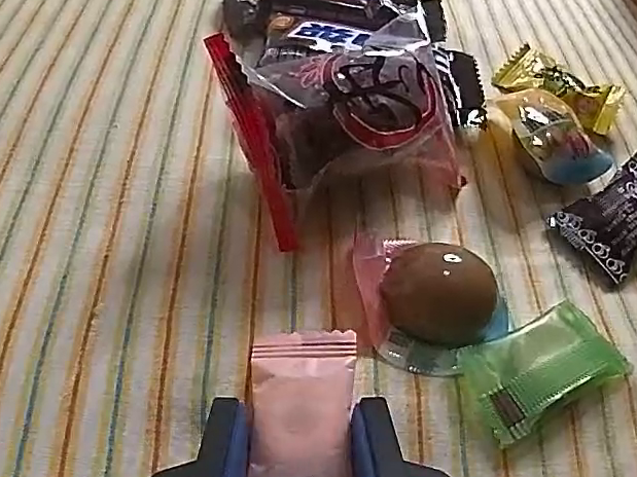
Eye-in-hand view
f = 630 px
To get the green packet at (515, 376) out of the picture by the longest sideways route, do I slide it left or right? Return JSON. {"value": "left"}
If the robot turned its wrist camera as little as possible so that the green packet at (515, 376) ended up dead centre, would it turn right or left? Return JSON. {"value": "right"}
